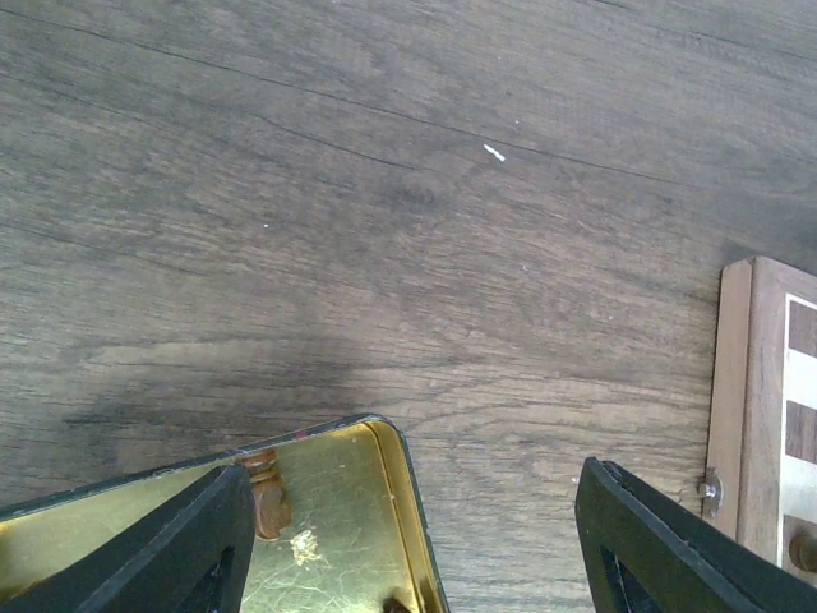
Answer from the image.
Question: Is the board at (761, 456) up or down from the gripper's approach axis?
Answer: Down

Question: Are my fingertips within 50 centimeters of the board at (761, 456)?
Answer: Yes

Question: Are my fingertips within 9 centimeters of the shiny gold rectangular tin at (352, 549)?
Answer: No

